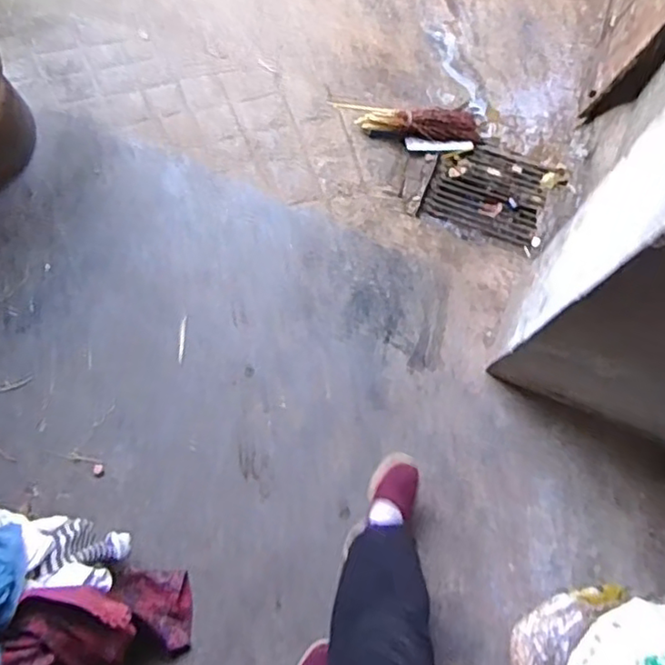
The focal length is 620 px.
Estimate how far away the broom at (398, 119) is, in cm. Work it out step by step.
Opposite edges: (336, 108), (477, 117)
True span ≈ 38.9 cm
Span in pixels = √((477 - 336)² + (117 - 108)²) = 141 px
Distance from the camera = focal length × true span / span in pixels = 620 × 38.9 / 141 = 171.0 cm
